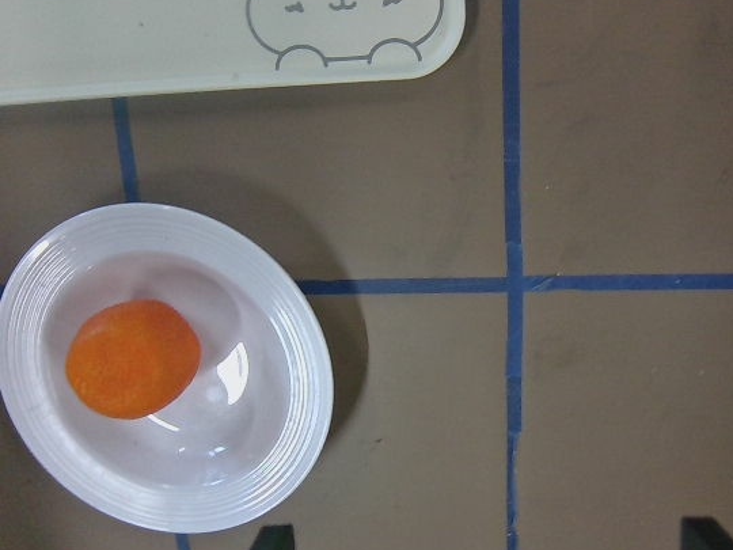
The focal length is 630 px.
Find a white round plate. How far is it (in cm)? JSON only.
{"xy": [204, 465], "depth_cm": 43.3}
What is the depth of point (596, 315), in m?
0.40
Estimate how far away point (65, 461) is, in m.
0.42
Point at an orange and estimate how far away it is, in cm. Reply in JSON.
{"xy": [133, 355], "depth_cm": 36.2}
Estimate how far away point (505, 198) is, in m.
0.39
